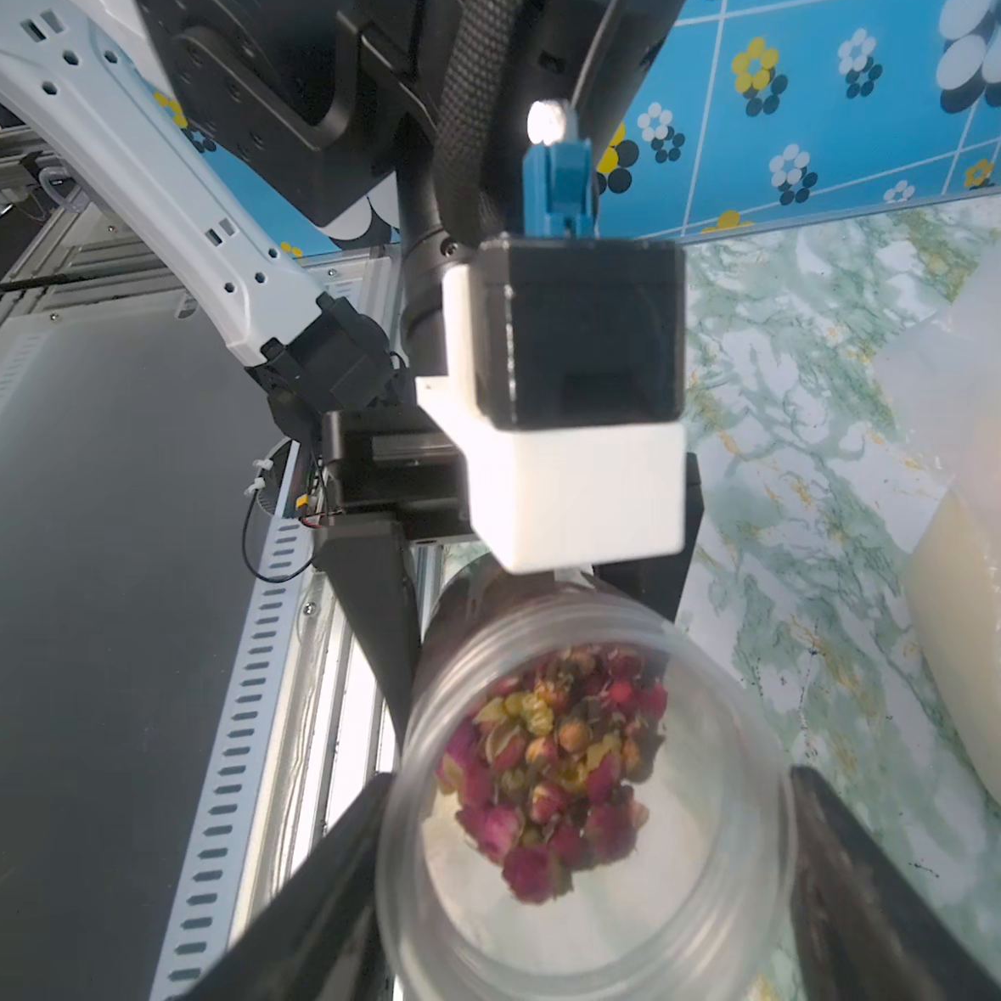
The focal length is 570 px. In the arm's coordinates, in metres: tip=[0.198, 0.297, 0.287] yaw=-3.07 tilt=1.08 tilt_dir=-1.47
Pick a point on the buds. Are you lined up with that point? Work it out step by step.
Buds: pixel (552, 775)
Going straight down, the gripper lands at: (595, 882)
Offset right in the image: about -0.006 m
Offset up in the image: about 0.008 m
Image right, in the arm's axes = (cos(yaw), sin(yaw)) = (cos(-3.07), sin(-3.07)) = (-0.997, -0.072)
Image up, in the arm's axes = (-sin(yaw), cos(yaw)) = (0.072, -0.997)
Move = offset right * image right + offset up * image up = -0.006 * (-0.997, -0.072) + 0.008 * (0.072, -0.997) = (0.007, -0.008) m
New position = tip + move = (0.198, 0.297) + (0.007, -0.008) = (0.205, 0.289) m
Distance to move = sqrt(0.007^2 + (-0.008)^2) = 0.011 m
Lined up (within 0.02 m)? 0.011 < 0.02, so yes
